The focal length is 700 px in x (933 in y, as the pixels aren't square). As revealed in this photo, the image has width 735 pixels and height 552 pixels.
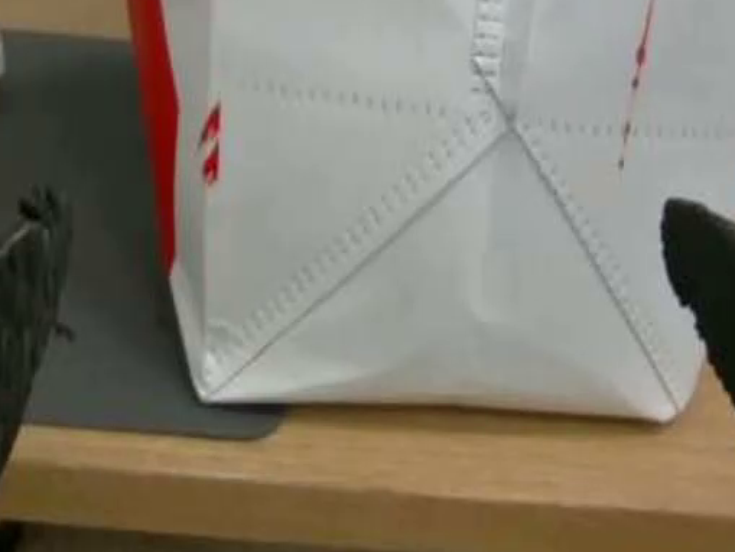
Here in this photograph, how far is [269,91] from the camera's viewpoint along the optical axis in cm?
24.3

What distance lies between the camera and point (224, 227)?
0.256 meters

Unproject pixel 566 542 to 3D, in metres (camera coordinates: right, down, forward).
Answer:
(0.072, 0.073, 0.270)

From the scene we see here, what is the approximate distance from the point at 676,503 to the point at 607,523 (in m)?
0.027

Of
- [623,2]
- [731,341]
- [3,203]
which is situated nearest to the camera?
[731,341]

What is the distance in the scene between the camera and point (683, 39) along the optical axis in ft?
0.808

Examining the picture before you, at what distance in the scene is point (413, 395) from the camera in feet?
0.899

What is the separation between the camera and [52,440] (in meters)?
0.253

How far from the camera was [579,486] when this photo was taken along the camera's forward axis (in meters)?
0.272

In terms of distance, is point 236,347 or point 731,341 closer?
point 731,341

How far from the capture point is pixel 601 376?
27.9cm

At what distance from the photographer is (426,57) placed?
23.9 cm

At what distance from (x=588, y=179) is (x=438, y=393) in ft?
0.266

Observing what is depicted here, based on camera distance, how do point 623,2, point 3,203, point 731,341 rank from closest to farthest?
point 731,341 < point 623,2 < point 3,203

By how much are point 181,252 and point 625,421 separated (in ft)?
0.621

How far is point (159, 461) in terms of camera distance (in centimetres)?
25.3

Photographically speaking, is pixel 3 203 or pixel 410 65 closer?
pixel 410 65

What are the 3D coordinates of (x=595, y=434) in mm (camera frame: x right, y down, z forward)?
(90, 47, 293)

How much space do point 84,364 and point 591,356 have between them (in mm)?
201

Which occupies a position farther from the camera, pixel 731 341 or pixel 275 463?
pixel 275 463

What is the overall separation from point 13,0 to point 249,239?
0.556m

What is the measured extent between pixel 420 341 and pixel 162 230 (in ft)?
0.379

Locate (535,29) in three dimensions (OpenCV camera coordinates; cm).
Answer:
(5.6, -6.2, 23.8)
